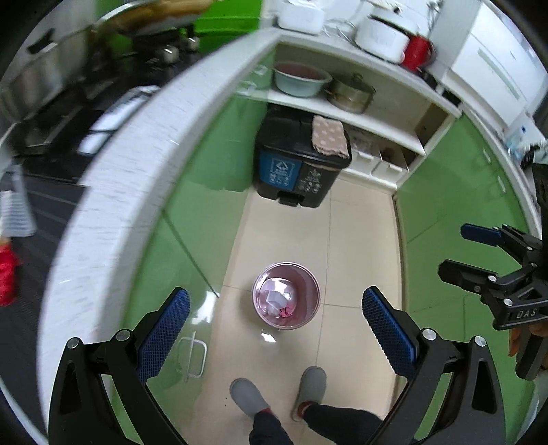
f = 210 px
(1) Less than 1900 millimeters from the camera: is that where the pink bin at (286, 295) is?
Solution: yes
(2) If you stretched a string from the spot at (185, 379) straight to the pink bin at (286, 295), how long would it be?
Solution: Just about 486 millimeters.
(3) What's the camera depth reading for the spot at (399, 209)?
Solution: Approximately 1171 millimeters.
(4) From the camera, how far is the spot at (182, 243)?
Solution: About 298 millimeters.
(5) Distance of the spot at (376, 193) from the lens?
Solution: 1264 millimeters or so.
